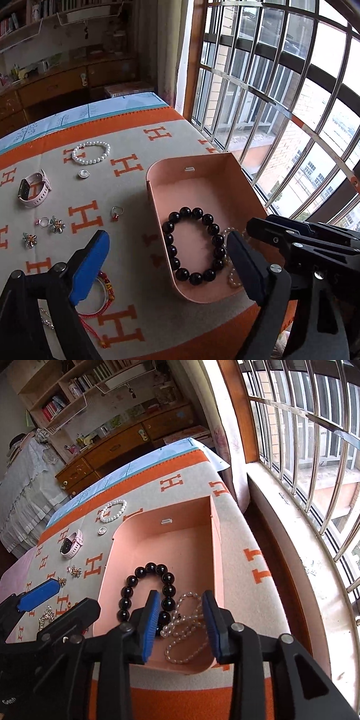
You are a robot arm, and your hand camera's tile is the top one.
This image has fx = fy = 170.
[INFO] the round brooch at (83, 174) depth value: 0.247 m
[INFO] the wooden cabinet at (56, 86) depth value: 0.733 m
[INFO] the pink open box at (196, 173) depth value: 0.255 m
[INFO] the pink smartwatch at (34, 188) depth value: 0.217 m
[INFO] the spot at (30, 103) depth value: 0.698 m
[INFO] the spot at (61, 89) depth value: 0.769 m
